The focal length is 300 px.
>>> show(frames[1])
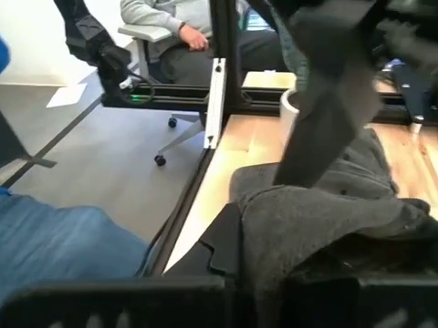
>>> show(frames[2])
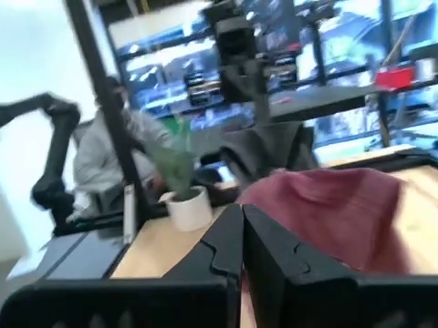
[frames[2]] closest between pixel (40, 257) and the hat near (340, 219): The hat near (340, 219)
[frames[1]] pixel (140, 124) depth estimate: 2.19 metres
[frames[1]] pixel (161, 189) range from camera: 1.65 metres
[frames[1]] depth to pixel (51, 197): 1.69 metres
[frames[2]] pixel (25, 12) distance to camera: 2.82 metres
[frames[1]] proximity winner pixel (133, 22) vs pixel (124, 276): Pixel (124, 276)
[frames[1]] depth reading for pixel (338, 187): 0.33 metres
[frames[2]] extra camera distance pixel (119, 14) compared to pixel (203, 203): 3.01 metres
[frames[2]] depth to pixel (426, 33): 3.38 metres
